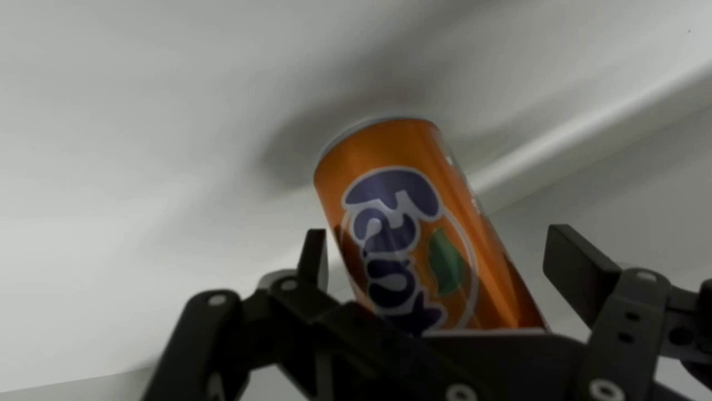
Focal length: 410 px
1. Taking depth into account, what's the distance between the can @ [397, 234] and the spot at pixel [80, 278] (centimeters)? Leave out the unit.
14.8
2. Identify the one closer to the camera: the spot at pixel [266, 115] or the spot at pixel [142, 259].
spot at pixel [266, 115]
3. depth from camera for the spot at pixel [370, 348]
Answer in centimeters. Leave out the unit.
8.3
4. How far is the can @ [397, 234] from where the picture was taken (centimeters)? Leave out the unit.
13.7
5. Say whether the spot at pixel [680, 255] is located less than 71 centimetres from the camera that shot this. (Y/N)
Y
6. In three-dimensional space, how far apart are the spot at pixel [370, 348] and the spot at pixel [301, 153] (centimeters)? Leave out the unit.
9.1
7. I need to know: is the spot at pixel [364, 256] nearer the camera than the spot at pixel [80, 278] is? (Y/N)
Y
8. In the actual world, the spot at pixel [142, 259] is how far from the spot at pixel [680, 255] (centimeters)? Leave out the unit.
34.9
